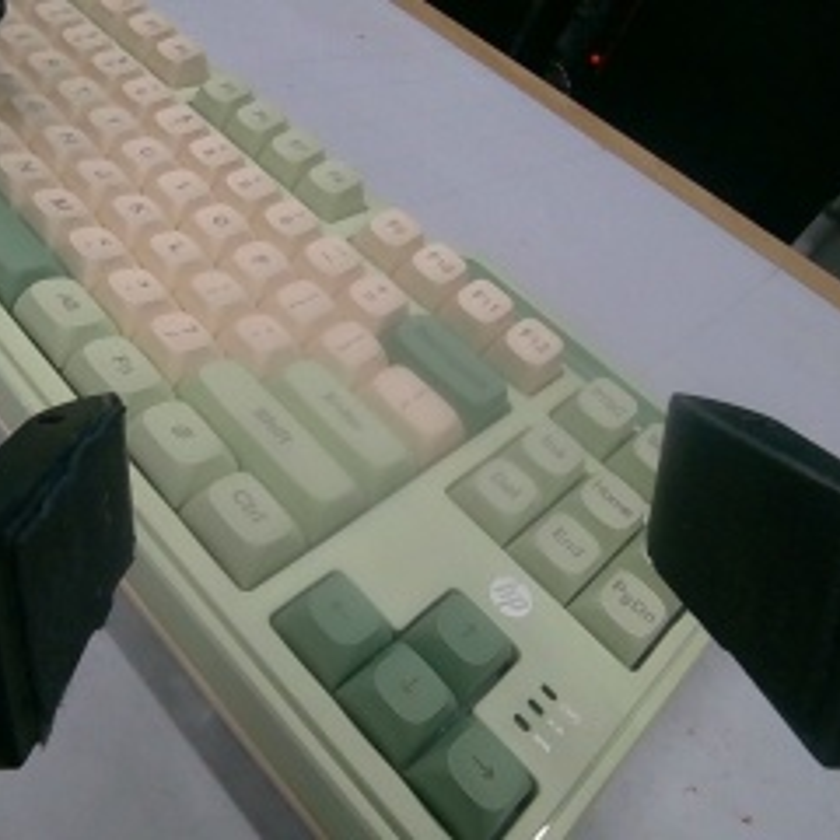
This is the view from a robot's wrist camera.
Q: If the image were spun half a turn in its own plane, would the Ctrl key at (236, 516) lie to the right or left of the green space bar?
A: left
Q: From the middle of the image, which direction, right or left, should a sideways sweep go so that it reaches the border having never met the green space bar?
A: right
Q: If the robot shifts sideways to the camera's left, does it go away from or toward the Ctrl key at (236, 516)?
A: toward
